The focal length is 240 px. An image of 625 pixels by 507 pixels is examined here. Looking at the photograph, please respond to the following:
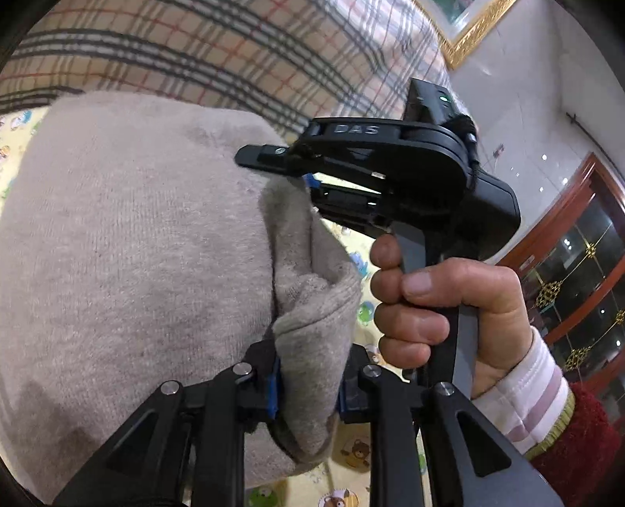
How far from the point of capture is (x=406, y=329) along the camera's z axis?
3.99 inches

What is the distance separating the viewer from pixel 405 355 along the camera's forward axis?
0.102 metres

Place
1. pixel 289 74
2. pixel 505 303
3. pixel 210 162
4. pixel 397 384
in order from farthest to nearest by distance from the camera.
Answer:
pixel 289 74 → pixel 210 162 → pixel 505 303 → pixel 397 384

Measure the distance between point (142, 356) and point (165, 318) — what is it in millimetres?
20

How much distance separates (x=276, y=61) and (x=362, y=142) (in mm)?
223

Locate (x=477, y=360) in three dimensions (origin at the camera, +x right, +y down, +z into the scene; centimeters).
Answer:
(8.5, 5.4, 9.4)

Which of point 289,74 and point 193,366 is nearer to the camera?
point 193,366

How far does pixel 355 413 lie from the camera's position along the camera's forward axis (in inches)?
2.58

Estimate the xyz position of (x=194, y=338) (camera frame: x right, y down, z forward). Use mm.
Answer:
(-53, 38, 95)

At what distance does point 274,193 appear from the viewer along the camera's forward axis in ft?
0.473

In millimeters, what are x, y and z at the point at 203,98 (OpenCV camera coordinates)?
(-124, -182, 219)

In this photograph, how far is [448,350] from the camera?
0.305 ft

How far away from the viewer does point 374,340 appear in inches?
8.85

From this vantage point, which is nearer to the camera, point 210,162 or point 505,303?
point 505,303

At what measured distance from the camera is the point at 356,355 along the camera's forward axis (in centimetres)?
9.2

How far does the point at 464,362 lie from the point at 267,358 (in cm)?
9.1

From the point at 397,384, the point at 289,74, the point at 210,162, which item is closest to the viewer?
the point at 397,384

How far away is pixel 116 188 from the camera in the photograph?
95mm

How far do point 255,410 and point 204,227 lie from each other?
0.092 m

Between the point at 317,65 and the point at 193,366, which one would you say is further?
the point at 317,65

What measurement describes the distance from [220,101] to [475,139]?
0.271 metres

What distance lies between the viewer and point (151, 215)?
0.102m

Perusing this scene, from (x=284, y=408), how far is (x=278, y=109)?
0.316 meters
